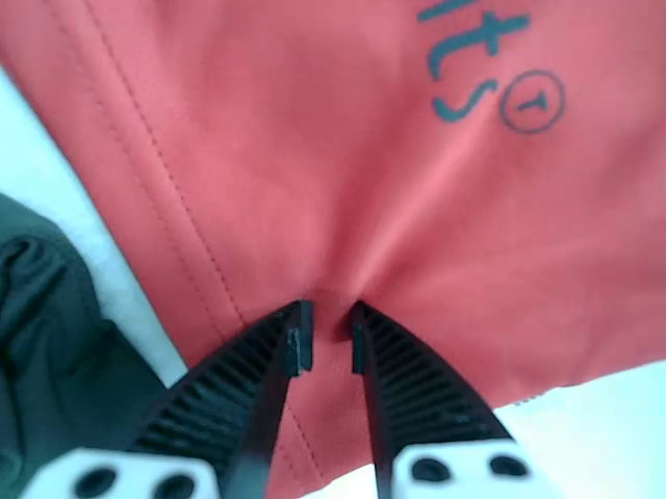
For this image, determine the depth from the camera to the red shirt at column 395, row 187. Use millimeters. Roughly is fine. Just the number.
102
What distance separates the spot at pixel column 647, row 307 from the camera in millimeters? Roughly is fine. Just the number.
120
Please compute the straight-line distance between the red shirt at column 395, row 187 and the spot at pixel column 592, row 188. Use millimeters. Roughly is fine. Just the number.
50
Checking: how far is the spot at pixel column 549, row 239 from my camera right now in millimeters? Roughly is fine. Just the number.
116
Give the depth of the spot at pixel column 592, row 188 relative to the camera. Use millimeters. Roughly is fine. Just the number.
114
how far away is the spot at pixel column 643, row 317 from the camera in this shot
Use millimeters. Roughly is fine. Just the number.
121
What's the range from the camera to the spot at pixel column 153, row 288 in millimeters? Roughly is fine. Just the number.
112
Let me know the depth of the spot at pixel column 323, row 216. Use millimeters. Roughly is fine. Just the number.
108
